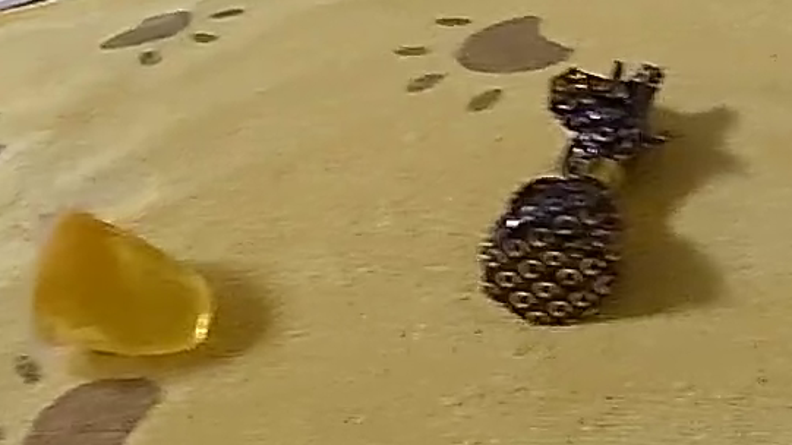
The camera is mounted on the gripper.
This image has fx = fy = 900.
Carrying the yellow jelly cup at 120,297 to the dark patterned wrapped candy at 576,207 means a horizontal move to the right in the frame.
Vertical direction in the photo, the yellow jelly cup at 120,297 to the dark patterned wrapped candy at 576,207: up.
